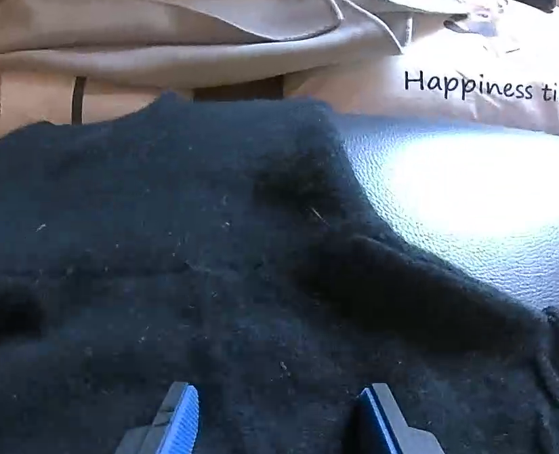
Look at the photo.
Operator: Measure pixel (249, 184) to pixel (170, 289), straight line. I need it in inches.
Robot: 2.1 in
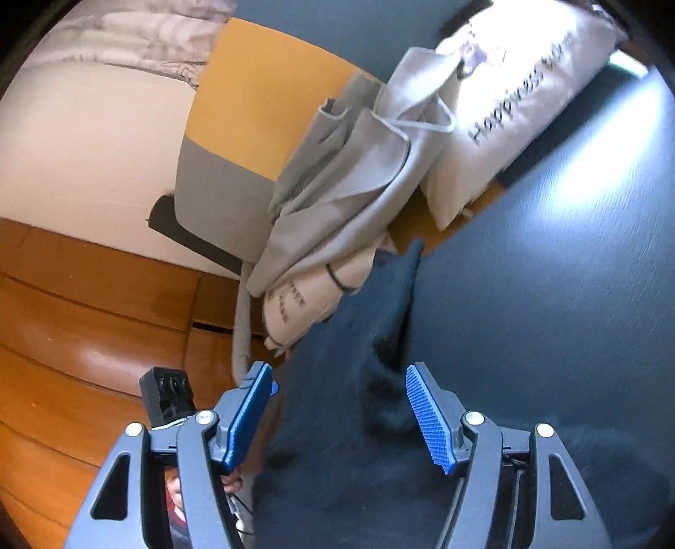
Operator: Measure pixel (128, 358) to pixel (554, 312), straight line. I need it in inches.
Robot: 54.8 in
